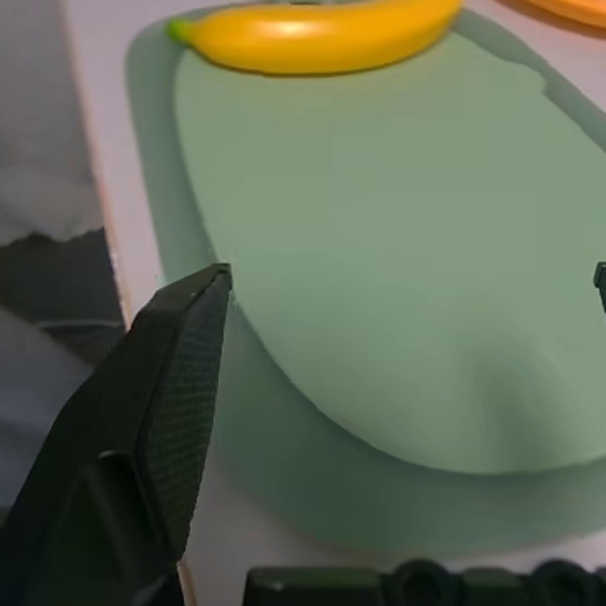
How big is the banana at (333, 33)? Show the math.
Real size ≈ 13.5 cm
Edges: (200, 51), (453, 18)
Apparent size = √((453 − 200)² + (51 − 18)²) = 255 px
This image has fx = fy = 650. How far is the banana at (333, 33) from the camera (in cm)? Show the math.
Distance from the camera = focal length × real size / apparent size = 650 × 13.5 / 255 = 34.4 cm
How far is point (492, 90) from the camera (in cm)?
33.0
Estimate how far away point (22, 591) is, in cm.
6.4
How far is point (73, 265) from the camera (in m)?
1.446
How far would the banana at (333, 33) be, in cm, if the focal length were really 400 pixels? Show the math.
Distance from the camera = focal length × real size / apparent size = 400 × 13.5 / 255 = 21.2 cm
